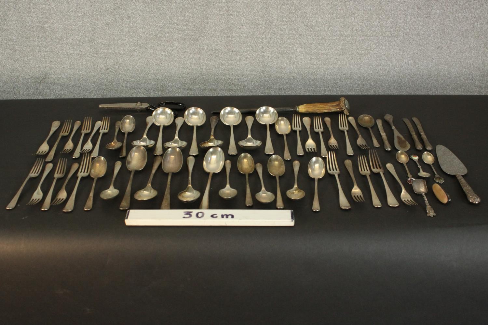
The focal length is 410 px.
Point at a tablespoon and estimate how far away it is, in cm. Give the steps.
Pixel: (133, 166)
Edges: (123, 209), (140, 146)
Apparent size = √((140 - 123)² + (209 - 146)²) = 65 px
True size ≈ 13.0 cm
Distance from the camera = focal length × true size / apparent size = 410 × 13.0 / 65 = 82.0 cm
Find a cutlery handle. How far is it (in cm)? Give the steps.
Pixel: (127, 194)
Edges: (123, 209), (133, 171)
Apparent size = √((133 - 123)² + (209 - 171)²) = 39 px
True size ≈ 7.0 cm
Distance from the camera = focal length × true size / apparent size = 410 × 7.0 / 39 = 73.6 cm
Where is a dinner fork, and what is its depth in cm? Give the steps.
Pixel: (336, 173)
Edges: (329, 151), (345, 208)
Apparent size = √((345 - 329)² + (208 - 151)²) = 59 px
True size ≈ 11.4 cm
Distance from the camera = focal length × true size / apparent size = 410 × 11.4 / 59 = 79.2 cm
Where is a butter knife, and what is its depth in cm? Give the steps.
Pixel: (397, 135)
Edges: (386, 114), (405, 150)
Apparent size = √((405 - 386)² + (150 - 114)²) = 41 px
True size ≈ 8.6 cm
Distance from the camera = focal length × true size / apparent size = 410 × 8.6 / 41 = 86.0 cm
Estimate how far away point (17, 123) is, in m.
0.941
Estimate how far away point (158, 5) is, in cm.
109.1
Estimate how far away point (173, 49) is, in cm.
112.6
